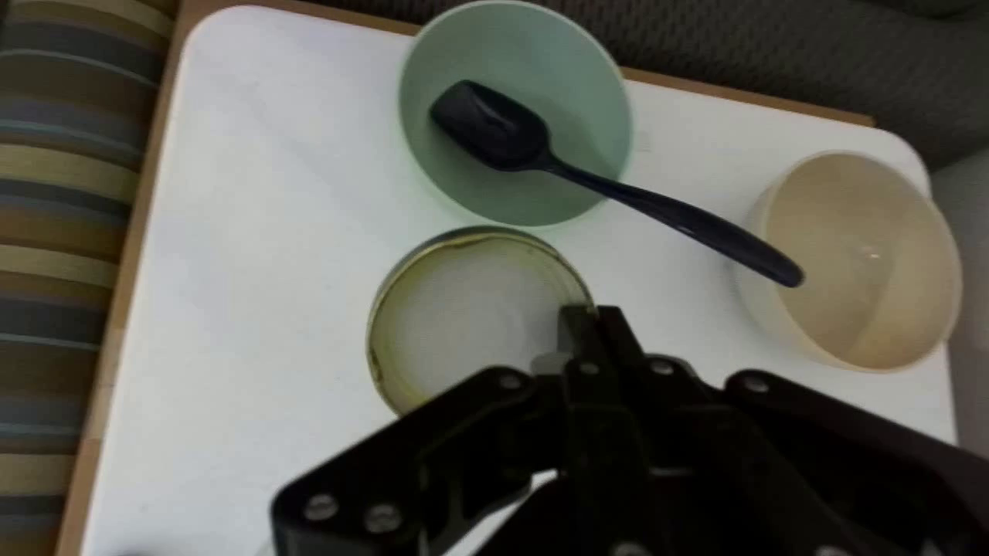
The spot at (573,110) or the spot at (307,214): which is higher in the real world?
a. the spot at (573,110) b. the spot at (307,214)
a
